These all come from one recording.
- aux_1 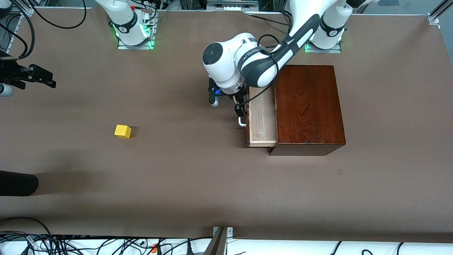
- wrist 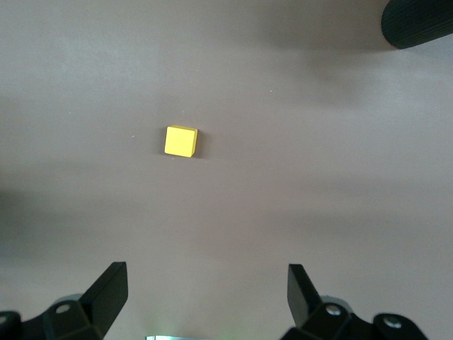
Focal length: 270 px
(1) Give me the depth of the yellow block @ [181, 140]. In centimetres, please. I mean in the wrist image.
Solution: 49.7 centimetres.
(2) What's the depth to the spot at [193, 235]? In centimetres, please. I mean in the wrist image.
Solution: 59.1 centimetres.
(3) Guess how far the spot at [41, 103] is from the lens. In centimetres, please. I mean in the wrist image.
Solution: 53.4 centimetres.
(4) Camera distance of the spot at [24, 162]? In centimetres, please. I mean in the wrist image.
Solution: 56.2 centimetres.
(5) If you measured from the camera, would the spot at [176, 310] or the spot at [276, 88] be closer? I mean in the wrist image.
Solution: The spot at [276, 88].
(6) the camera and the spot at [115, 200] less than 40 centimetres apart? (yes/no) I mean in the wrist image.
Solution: No.
